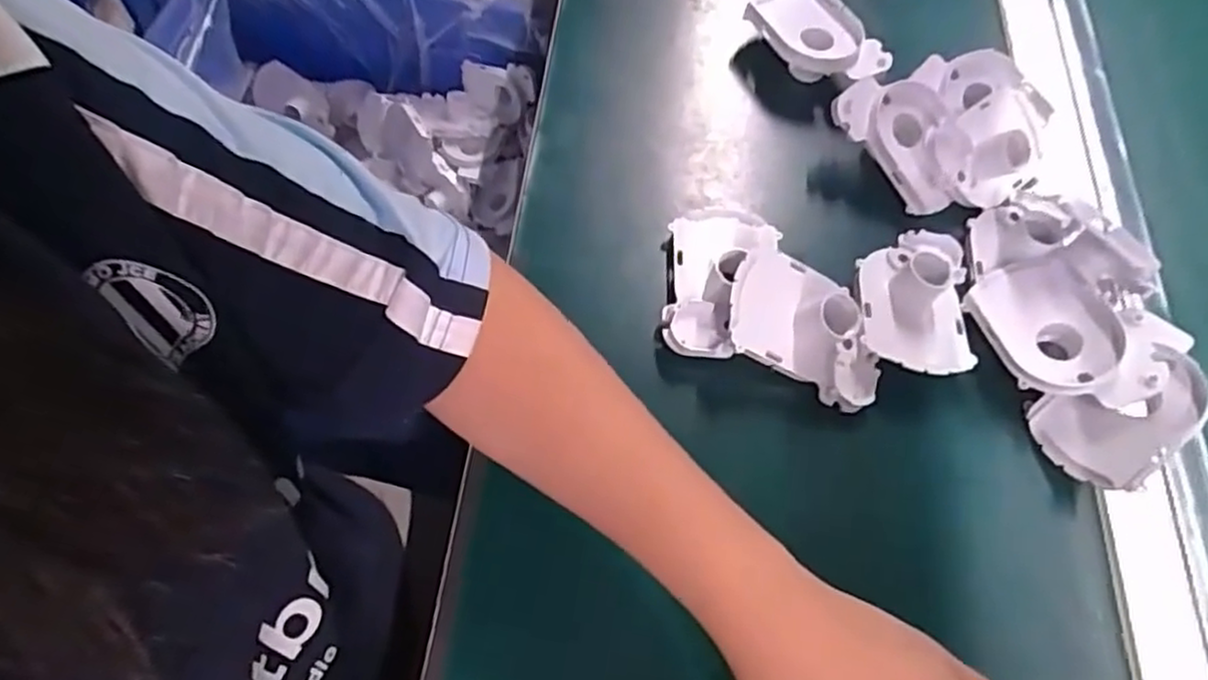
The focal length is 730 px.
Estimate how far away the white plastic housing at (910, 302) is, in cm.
43.5
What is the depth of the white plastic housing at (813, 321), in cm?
41.1
